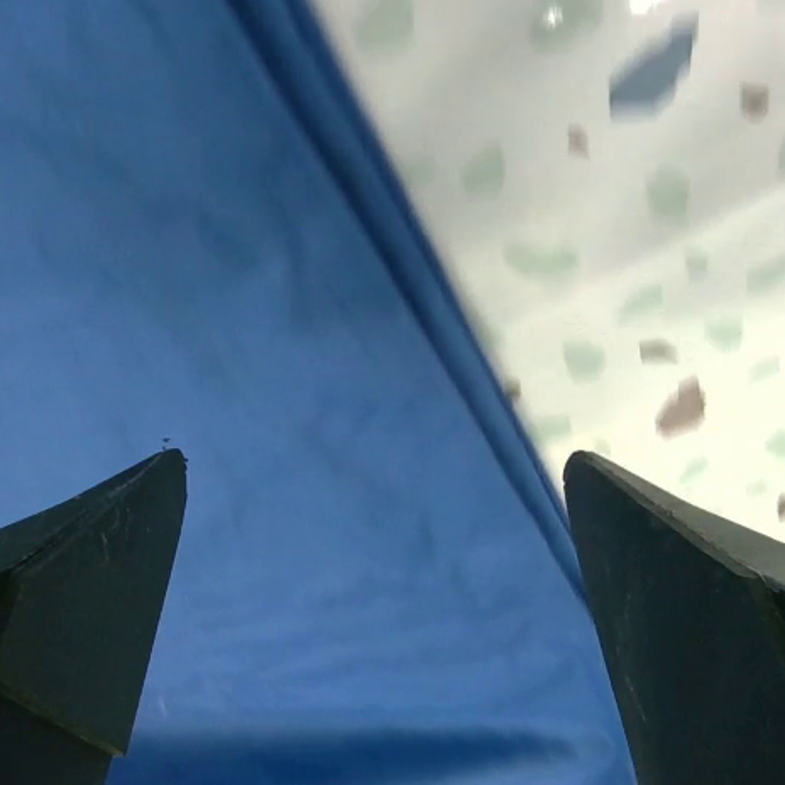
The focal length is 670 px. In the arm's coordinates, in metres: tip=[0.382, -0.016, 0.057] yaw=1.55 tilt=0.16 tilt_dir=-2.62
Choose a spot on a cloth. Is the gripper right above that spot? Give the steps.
Cloth: pixel (82, 227)
Going straight down, the gripper lands at: (389, 341)
Gap right in the picture ~ -0.077 m
Gap up in the picture ~ 0.033 m
Picture right, in the arm's axes = (cos(yaw), sin(yaw)) = (cos(1.55), sin(1.55)) = (0.021, 1.000)
Picture up, in the arm's axes = (-sin(yaw), cos(yaw)) = (-1.000, 0.021)
Move = gap right * picture right + gap up * picture up = -0.077 * (0.021, 1.000) + 0.033 * (-1.000, 0.021) = (-0.035, -0.076) m
New position = tip + move = (0.382, -0.016) + (-0.035, -0.076) = (0.347, -0.092) m
Distance to move = sqrt((-0.035)**2 + (-0.076)**2) = 0.084 m
Lined up (within 0.02 m)? 0.084 >= 0.02, so no
